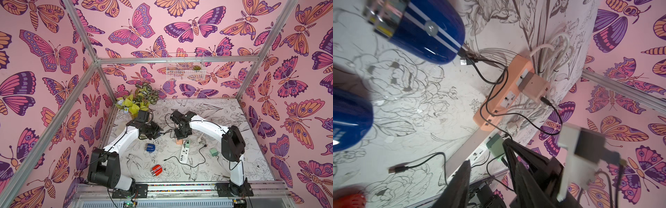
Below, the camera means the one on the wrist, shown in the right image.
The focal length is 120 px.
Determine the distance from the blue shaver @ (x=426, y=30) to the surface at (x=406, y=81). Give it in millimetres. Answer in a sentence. The segment joining the blue shaver @ (x=426, y=30) and the surface at (x=406, y=81) has a length of 69 mm.
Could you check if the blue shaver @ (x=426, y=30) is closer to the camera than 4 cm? no
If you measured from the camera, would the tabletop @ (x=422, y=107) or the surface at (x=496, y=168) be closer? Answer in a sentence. Depth-wise, of the tabletop @ (x=422, y=107) and the surface at (x=496, y=168), the nearer is the tabletop @ (x=422, y=107).
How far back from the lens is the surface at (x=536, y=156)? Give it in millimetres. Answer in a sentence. In this image, the depth of the surface at (x=536, y=156) is roughly 196 mm.
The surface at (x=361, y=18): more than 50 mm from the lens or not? yes
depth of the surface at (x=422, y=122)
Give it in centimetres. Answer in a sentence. The camera is separated from the surface at (x=422, y=122) by 17.7 cm.
